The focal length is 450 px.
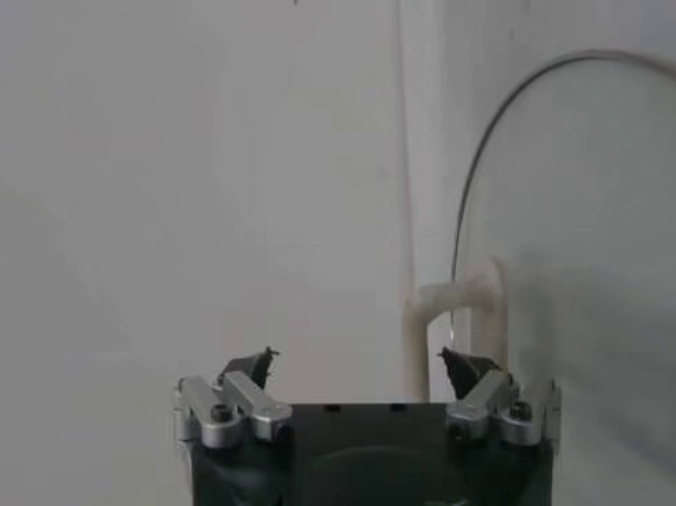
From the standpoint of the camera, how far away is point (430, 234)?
17.35 inches

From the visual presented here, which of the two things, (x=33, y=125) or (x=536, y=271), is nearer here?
(x=536, y=271)

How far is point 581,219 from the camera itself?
0.190 meters

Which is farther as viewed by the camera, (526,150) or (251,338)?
(251,338)

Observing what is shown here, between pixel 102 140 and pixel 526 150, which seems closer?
pixel 526 150

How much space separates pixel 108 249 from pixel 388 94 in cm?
36.2

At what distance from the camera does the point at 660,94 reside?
0.145 metres

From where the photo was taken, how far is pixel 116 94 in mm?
497

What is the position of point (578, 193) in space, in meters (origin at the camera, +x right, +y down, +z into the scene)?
(0.102, -0.025, 0.191)

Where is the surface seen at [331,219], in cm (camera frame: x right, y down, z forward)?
(-0.8, -3.9, 52.7)

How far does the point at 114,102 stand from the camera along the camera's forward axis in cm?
49.6

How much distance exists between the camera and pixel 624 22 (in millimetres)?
159

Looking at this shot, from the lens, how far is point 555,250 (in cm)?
21.1

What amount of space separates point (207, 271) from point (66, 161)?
0.629 ft

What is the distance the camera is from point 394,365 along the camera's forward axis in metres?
0.531

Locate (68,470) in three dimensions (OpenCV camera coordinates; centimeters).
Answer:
(-30.0, 24.2, 49.4)

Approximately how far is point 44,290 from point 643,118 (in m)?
0.547

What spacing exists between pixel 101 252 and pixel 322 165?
0.863 ft

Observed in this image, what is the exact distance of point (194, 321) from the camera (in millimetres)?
505

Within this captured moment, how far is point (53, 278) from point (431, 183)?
1.356ft

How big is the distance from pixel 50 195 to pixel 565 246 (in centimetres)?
50.4
